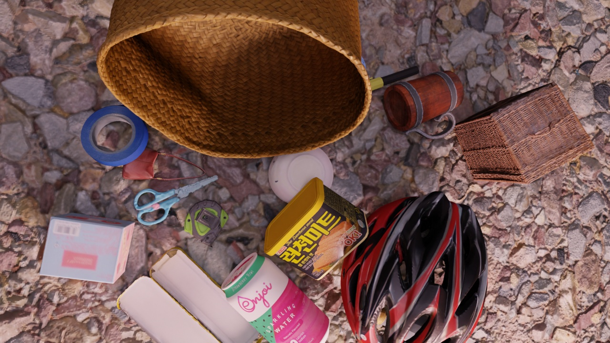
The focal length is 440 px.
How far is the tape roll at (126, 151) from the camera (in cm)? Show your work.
Endpoints: (80, 136), (148, 135)
True size ≈ 9.9 cm
Size in the image = √((148 − 80)² + (136 − 135)²) = 68 px
Distance from the camera = focal length × true size / size in the image = 440 × 9.9 / 68 = 64.1 cm
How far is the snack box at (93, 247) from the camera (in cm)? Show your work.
Endpoints: (45, 242), (128, 254)
True size ≈ 11.7 cm
Size in the image = √((128 − 45)² + (254 − 242)²) = 84 px
Distance from the camera = focal length × true size / size in the image = 440 × 11.7 / 84 = 61.3 cm
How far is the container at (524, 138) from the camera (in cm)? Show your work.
Endpoints: (468, 166), (573, 111)
True size ≈ 19.3 cm
Size in the image = √((573 − 468)² + (166 − 111)²) = 119 px
Distance from the camera = focal length × true size / size in the image = 440 × 19.3 / 119 = 71.4 cm
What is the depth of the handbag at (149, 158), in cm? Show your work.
Endpoints: (122, 169), (205, 171)
True size ≈ 12.7 cm
Size in the image = √((205 − 122)² + (171 − 169)²) = 83 px
Distance from the camera = focal length × true size / size in the image = 440 × 12.7 / 83 = 67.3 cm
